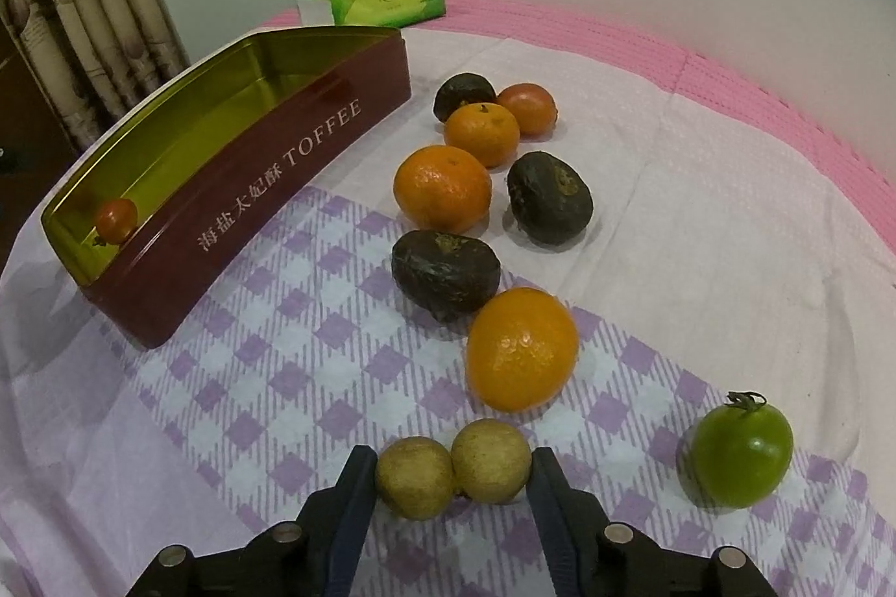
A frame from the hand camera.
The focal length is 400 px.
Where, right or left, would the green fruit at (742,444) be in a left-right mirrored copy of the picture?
left
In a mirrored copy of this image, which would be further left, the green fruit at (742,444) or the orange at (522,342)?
the green fruit
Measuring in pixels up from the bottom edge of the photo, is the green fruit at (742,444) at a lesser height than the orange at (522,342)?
yes
